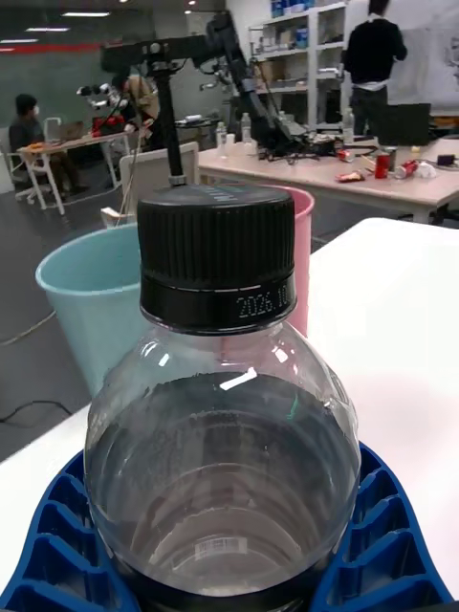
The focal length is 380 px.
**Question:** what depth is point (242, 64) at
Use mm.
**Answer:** 803 mm

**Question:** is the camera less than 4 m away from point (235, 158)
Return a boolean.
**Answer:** true

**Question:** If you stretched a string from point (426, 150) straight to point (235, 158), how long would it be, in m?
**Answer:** 1.088 m

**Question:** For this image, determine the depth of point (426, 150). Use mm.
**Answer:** 1989 mm

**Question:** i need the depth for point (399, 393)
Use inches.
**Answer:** 18.0 in

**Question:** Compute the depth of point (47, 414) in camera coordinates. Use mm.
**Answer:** 1678 mm

